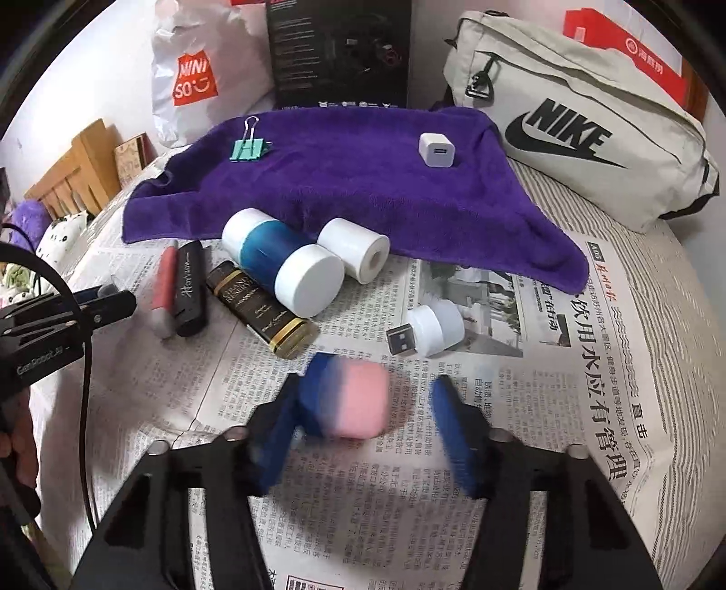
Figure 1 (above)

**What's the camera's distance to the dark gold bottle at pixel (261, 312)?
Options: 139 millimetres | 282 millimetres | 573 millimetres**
139 millimetres

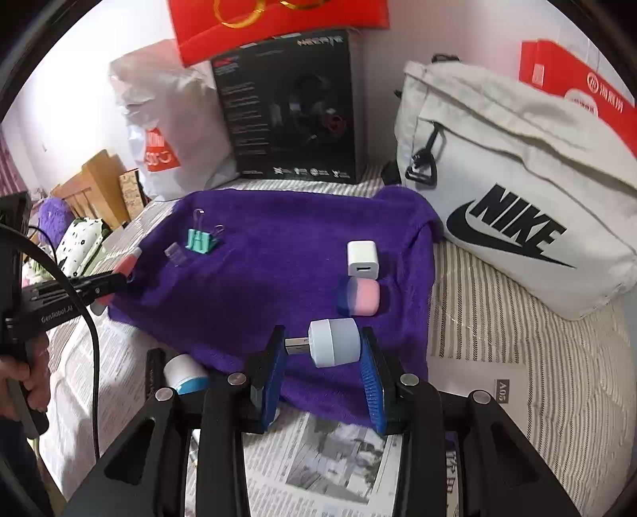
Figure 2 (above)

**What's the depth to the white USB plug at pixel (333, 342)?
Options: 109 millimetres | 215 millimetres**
109 millimetres

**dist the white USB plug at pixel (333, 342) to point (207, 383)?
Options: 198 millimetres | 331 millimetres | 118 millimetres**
118 millimetres

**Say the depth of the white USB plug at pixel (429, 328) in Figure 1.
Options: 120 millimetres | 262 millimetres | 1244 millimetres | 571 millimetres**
120 millimetres

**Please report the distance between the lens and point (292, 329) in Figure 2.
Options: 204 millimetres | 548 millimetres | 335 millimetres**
204 millimetres

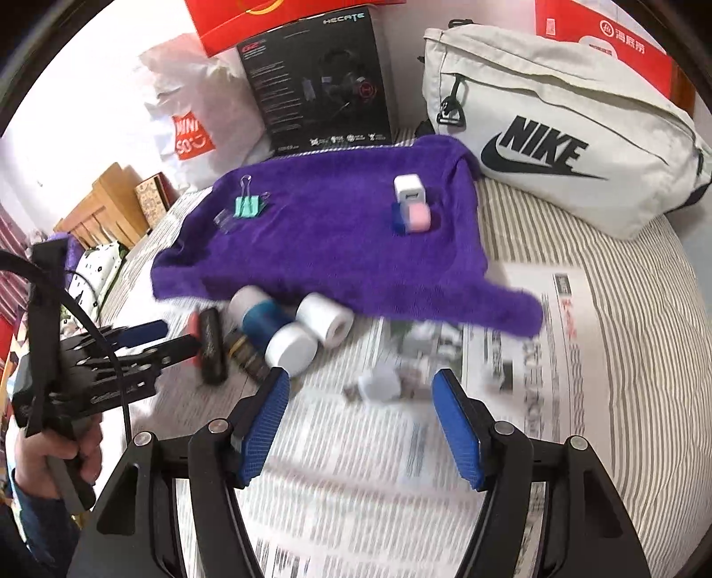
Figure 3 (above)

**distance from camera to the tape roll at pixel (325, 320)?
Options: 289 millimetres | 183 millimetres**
183 millimetres

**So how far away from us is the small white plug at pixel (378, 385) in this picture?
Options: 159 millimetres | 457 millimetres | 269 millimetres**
159 millimetres

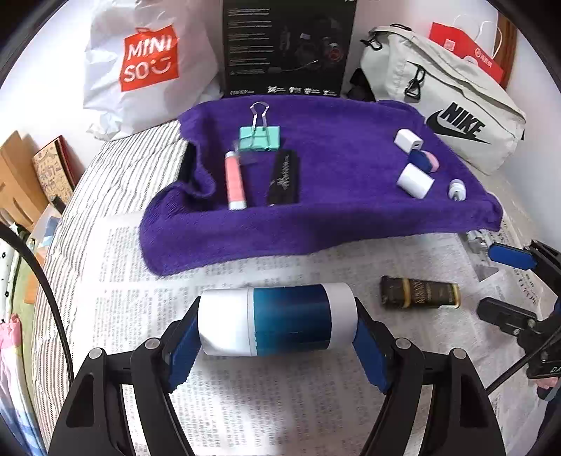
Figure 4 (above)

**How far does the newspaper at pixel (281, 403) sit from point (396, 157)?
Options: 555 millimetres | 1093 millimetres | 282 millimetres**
282 millimetres

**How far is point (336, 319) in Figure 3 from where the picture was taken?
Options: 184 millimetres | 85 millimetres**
184 millimetres

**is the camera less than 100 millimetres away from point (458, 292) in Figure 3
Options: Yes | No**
No

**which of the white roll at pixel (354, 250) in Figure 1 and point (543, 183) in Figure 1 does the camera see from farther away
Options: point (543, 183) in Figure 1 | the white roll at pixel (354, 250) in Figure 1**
point (543, 183) in Figure 1

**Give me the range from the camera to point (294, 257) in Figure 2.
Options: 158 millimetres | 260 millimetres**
260 millimetres

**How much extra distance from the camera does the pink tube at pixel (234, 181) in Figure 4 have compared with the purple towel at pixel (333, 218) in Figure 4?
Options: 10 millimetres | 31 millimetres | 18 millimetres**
31 millimetres

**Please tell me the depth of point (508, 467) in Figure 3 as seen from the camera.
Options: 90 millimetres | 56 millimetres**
56 millimetres

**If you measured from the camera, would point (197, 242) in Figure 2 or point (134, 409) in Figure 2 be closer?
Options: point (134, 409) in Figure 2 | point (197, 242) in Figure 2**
point (134, 409) in Figure 2

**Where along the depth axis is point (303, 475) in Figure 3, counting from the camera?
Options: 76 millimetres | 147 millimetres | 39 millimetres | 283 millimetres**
147 millimetres

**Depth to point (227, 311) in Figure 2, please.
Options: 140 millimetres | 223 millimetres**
223 millimetres

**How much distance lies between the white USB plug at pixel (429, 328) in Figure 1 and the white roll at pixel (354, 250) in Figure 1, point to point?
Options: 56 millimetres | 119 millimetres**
56 millimetres

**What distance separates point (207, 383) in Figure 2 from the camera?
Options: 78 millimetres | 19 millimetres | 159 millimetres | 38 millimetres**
159 millimetres

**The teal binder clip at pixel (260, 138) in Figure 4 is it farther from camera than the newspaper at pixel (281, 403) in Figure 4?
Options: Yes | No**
Yes

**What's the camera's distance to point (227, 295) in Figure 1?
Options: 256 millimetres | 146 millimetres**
146 millimetres

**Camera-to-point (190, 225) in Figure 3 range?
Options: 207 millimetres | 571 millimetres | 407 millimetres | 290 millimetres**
290 millimetres

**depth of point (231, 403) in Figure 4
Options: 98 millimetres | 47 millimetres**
98 millimetres

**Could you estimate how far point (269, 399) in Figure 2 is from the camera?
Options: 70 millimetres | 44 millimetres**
70 millimetres

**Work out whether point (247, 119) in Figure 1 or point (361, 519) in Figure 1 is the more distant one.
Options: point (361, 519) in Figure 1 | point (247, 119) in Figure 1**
point (247, 119) in Figure 1

